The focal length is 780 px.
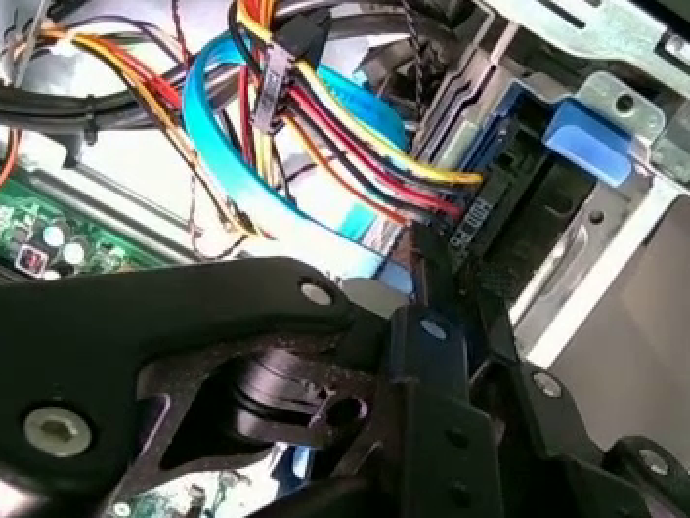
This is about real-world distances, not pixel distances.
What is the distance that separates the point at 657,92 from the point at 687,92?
14mm

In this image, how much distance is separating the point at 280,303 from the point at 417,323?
0.024 meters

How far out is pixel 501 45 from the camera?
184mm

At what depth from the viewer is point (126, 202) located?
0.321m

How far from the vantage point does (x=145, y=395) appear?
87 millimetres

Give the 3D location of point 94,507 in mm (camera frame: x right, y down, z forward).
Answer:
(-22, 22, 68)

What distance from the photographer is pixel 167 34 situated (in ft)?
0.957

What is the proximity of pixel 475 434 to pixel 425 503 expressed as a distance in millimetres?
18

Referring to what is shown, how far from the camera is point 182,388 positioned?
0.311ft

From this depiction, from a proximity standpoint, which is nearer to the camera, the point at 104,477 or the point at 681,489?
the point at 104,477

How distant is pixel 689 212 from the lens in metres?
0.272

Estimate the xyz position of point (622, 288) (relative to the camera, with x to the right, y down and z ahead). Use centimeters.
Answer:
(10.9, 1.2, 29.7)

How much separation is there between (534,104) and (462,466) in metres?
0.093

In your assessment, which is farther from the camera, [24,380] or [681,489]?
[681,489]

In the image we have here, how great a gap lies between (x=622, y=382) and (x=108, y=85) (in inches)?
8.71

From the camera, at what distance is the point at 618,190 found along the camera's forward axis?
0.157 meters

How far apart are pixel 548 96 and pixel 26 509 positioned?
0.119 m

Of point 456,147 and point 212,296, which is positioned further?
point 456,147

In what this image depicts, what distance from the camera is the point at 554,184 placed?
0.156 metres

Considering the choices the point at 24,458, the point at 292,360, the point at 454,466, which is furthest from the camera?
the point at 292,360

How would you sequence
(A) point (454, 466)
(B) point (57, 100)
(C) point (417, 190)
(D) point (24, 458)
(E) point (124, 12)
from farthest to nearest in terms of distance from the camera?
(E) point (124, 12) → (B) point (57, 100) → (C) point (417, 190) → (A) point (454, 466) → (D) point (24, 458)

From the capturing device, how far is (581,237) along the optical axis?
0.161 m

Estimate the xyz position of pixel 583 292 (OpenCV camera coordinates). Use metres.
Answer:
(0.051, 0.007, 0.162)
